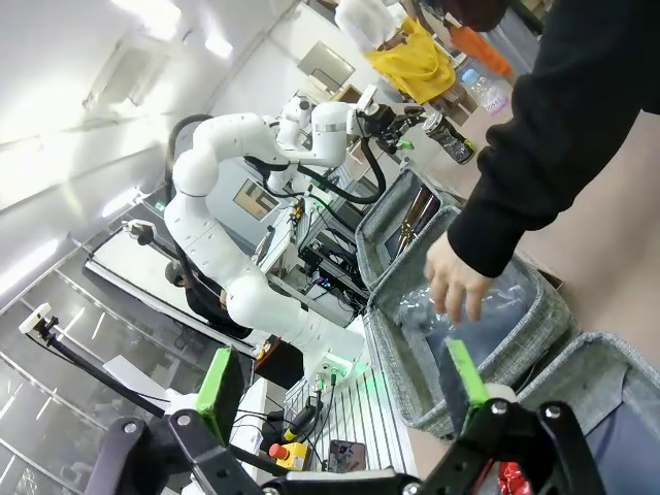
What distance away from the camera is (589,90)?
23.4 cm

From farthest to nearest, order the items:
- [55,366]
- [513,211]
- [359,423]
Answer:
[55,366] → [359,423] → [513,211]

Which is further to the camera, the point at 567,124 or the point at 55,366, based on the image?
the point at 55,366

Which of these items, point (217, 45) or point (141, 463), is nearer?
point (141, 463)

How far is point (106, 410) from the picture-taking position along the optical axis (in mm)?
2975

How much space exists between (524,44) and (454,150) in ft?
4.787

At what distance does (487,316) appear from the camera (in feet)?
1.609

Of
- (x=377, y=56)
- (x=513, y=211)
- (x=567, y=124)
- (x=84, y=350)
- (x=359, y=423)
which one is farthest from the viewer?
(x=84, y=350)

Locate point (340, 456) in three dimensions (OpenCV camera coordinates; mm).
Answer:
(18, 379, 639)

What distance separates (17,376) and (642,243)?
4.120 m

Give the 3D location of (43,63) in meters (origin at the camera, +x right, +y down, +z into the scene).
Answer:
(-1.559, -1.042, 1.406)

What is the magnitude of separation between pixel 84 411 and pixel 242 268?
127.14 inches

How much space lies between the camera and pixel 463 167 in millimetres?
823

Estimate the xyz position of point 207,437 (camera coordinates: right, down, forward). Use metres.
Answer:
(-0.033, 0.048, 0.088)

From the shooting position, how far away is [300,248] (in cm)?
229.6

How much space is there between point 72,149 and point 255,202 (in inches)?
63.55

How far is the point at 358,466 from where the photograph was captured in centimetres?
62.3

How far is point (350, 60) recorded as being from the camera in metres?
5.095

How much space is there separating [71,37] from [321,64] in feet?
13.711

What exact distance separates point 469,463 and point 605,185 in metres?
0.512

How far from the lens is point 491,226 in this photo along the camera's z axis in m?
0.328

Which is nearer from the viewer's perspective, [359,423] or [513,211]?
[513,211]

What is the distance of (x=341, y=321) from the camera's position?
258.9cm
